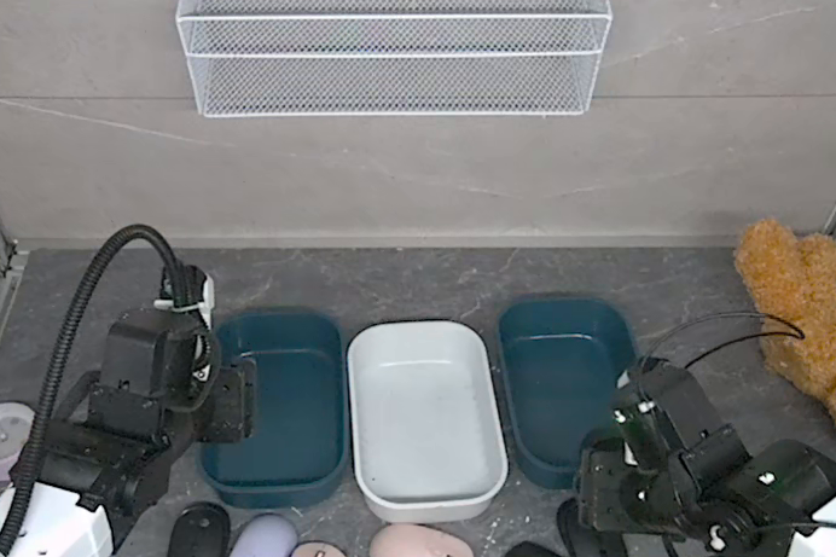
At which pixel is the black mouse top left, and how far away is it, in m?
(198, 543), 0.922 m
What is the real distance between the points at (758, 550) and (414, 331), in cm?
55.2
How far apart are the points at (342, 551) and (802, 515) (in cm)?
50.9
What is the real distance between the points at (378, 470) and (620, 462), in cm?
34.5
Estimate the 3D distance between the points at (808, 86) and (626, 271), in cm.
31.7
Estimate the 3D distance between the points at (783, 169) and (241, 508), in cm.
82.9
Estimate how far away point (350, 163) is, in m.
1.17
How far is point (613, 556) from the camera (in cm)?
92.6
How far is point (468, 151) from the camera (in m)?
1.16
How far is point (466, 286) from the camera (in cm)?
119.0
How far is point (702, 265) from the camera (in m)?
1.23
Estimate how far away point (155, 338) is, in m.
0.59
